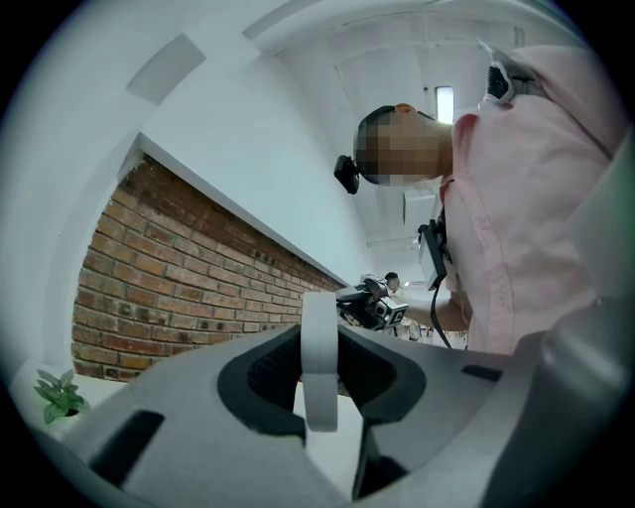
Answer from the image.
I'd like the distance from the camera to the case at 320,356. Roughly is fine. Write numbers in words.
Nine centimetres
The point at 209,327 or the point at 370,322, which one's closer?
The point at 370,322
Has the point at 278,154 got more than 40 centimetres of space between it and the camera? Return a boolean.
True
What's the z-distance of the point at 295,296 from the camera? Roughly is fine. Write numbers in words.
One hundred twelve centimetres
